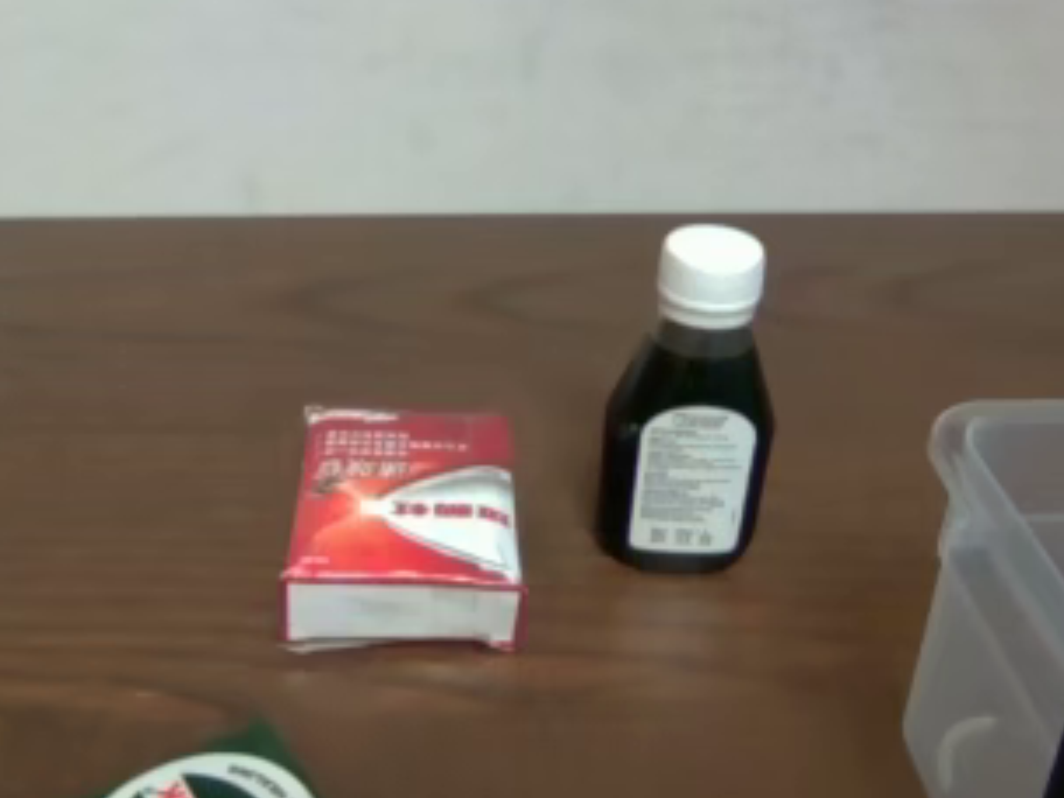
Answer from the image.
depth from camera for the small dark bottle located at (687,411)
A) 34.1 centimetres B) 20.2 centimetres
A

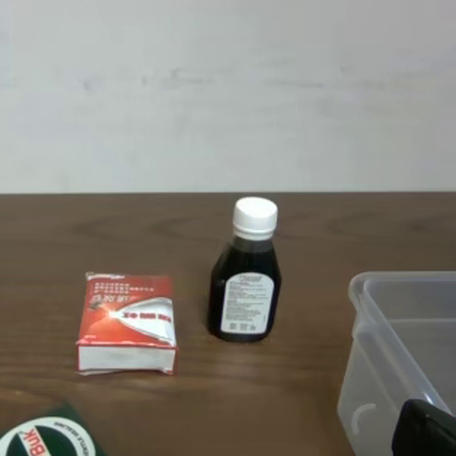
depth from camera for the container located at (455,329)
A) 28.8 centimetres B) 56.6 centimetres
A

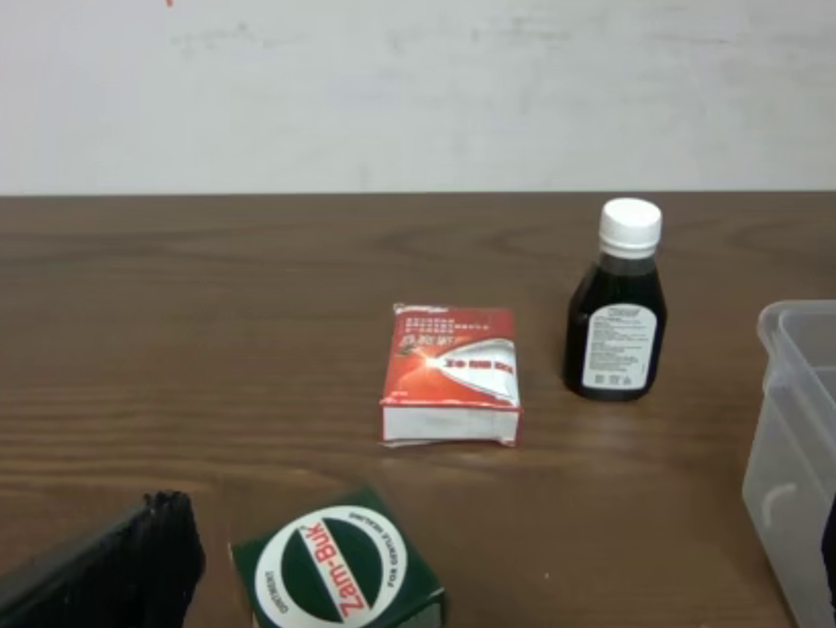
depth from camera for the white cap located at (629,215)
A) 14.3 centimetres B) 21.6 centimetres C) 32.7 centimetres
C

